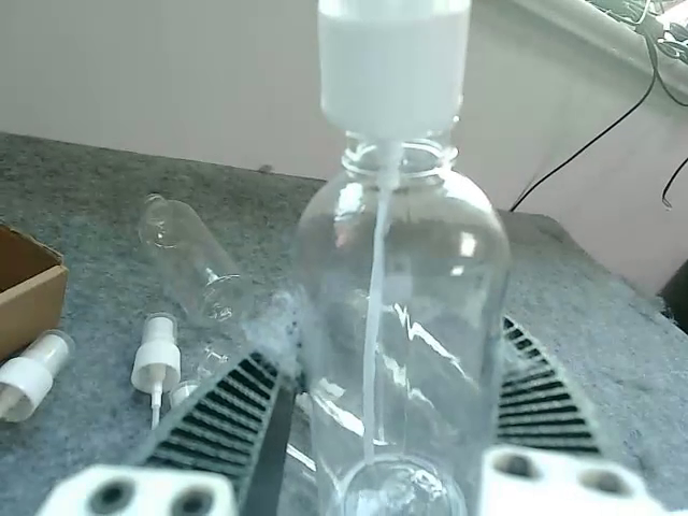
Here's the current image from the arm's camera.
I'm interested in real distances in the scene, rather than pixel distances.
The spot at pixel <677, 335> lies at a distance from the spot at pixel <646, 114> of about 34.2 cm.
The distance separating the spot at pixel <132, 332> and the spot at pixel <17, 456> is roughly 8.3 cm.
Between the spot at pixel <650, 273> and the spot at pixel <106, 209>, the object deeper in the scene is the spot at pixel <650, 273>.
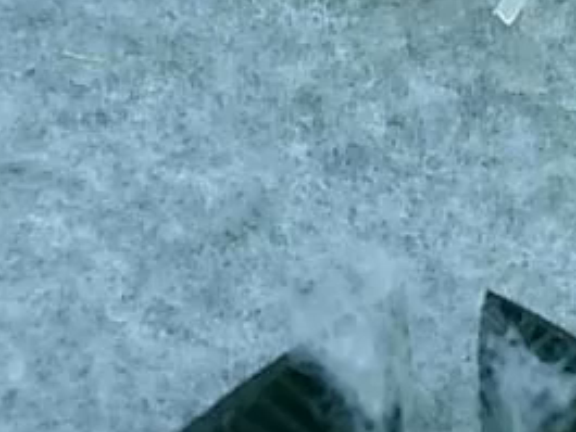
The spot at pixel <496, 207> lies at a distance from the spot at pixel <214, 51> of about 4.4 cm.
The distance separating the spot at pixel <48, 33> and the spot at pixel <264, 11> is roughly 3.0 cm.
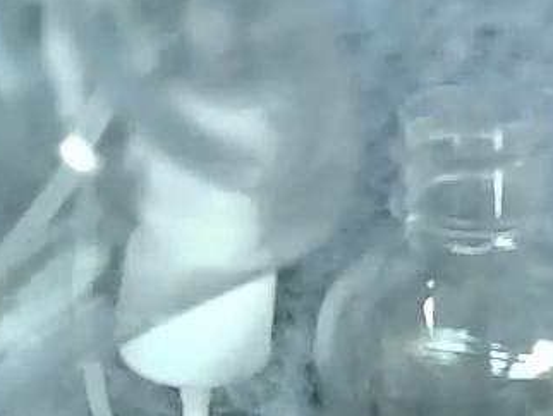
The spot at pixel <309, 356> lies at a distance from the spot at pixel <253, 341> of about 1.3 cm.
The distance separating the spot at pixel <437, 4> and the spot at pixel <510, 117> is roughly 2.0 cm.
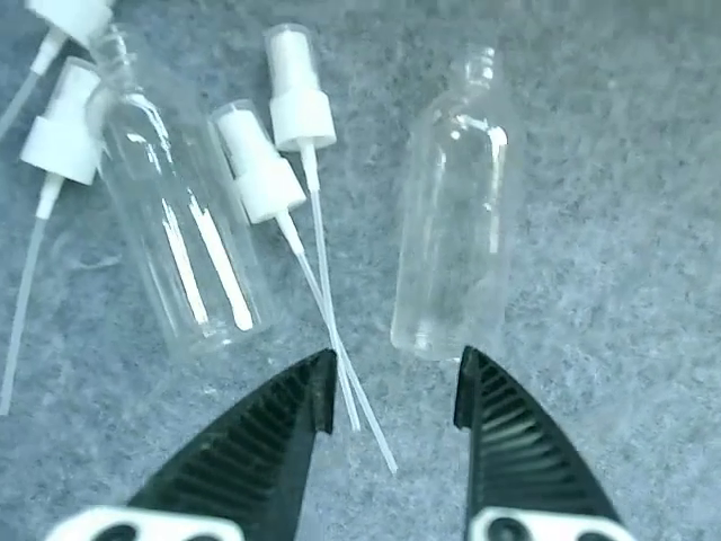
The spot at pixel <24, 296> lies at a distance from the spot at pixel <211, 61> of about 11.6 cm.
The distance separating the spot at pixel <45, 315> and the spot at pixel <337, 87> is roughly 14.4 cm.
